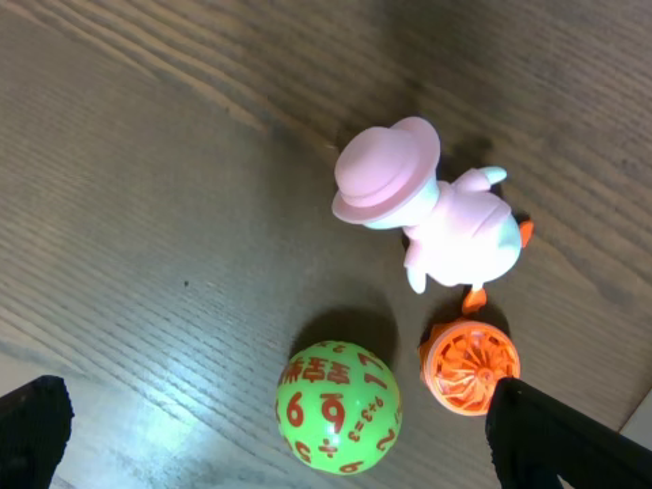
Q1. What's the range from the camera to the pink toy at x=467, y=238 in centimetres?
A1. around 22.2 cm

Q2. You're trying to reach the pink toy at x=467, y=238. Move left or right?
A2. right

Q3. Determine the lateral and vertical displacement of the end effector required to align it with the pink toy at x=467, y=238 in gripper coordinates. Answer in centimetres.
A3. right by 10.1 cm / down by 2.3 cm

